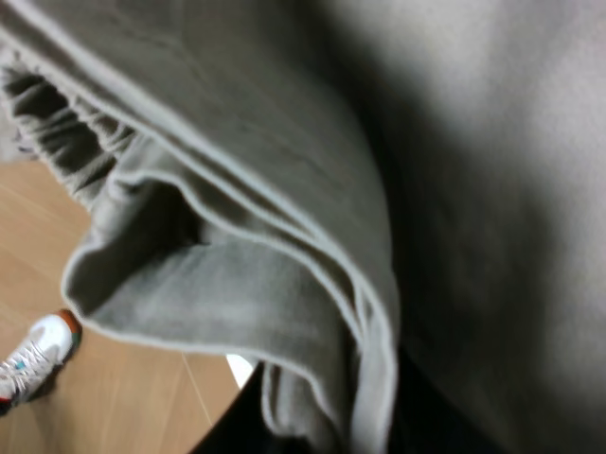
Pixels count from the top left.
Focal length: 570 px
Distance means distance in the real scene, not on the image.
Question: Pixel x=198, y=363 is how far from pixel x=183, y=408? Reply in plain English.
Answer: Going straight from pixel x=183, y=408 to pixel x=198, y=363 covers 10.0 cm.

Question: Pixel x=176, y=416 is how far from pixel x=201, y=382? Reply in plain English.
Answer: Going straight from pixel x=201, y=382 to pixel x=176, y=416 covers 9.9 cm.

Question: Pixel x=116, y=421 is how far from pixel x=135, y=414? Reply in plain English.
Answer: Going straight from pixel x=135, y=414 to pixel x=116, y=421 covers 5.6 cm.

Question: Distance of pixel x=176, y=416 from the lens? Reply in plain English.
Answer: The distance between the lens and pixel x=176, y=416 is 105.4 cm.

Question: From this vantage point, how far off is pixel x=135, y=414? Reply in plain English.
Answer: The distance between the lens and pixel x=135, y=414 is 110.5 cm.

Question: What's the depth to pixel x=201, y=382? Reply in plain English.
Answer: From the viewpoint of this photo, pixel x=201, y=382 is 101.2 cm away.

